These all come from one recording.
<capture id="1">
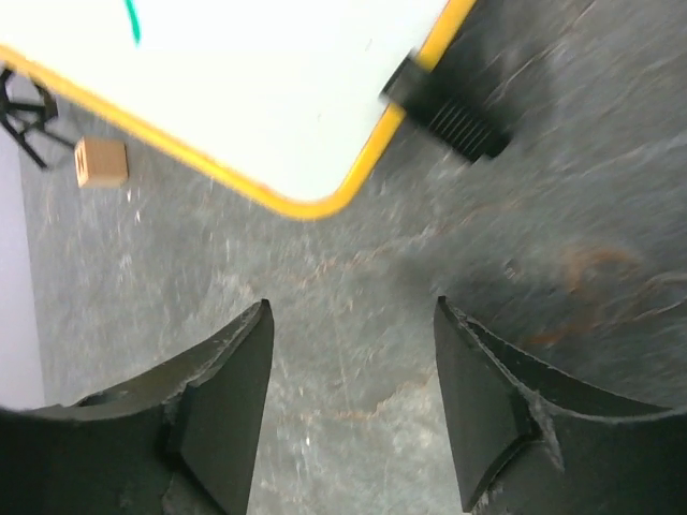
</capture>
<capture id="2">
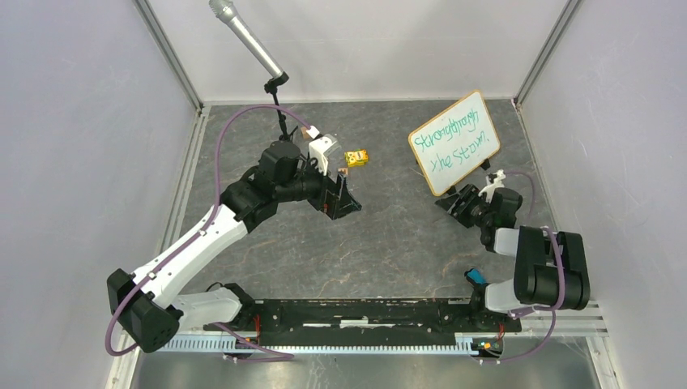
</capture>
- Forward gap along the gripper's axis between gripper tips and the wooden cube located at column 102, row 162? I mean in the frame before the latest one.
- ~7.8 in
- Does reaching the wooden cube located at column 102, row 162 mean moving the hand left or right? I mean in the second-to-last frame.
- Left
